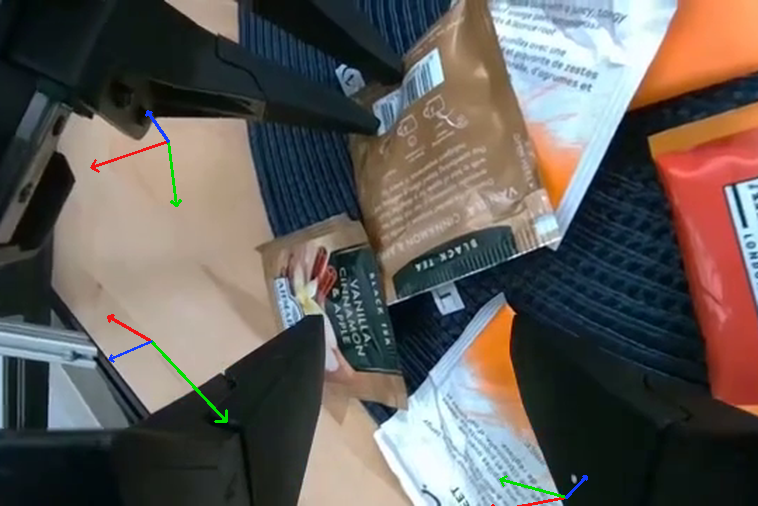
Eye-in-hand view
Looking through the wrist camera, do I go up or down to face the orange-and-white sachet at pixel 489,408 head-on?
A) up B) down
B
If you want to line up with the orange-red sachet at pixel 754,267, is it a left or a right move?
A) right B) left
A
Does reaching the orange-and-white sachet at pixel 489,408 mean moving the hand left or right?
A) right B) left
A
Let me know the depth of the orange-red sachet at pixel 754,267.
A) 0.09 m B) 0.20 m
A
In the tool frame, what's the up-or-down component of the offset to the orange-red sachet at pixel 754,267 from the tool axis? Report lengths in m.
Up by 0.02 m
